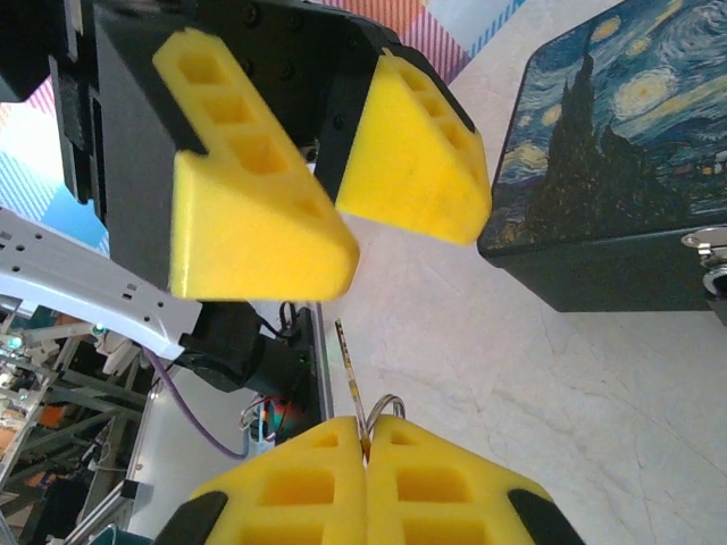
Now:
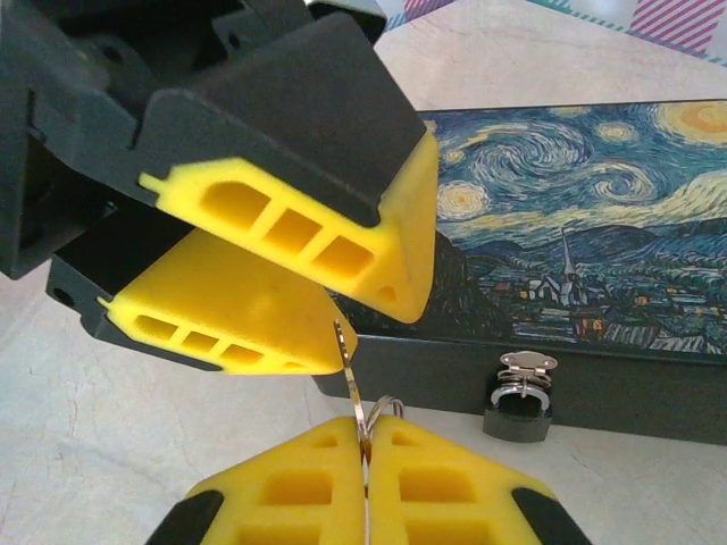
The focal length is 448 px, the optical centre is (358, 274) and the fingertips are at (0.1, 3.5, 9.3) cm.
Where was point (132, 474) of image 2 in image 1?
[422, 385]
